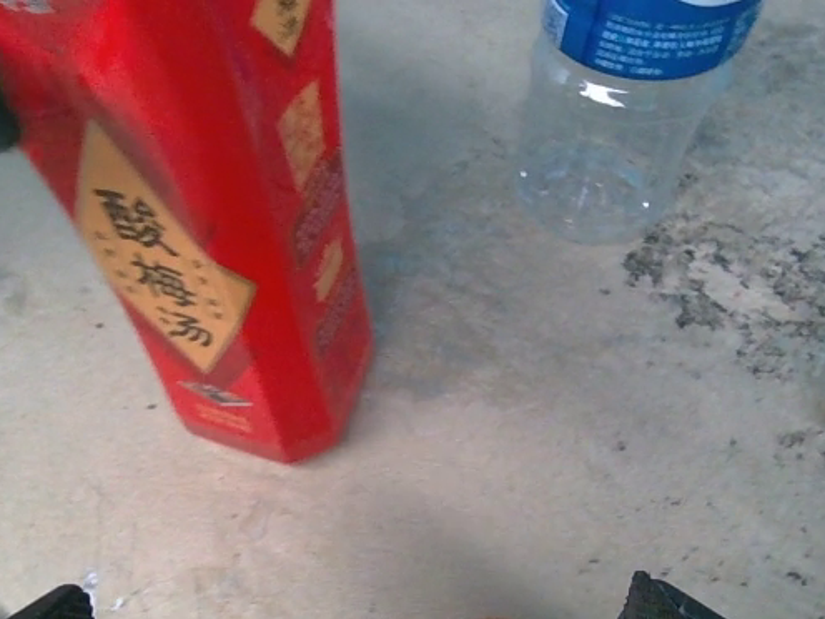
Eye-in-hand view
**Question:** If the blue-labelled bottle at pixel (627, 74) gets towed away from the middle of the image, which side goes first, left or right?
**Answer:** Right

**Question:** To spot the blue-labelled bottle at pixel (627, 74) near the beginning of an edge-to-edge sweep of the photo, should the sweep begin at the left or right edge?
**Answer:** Right

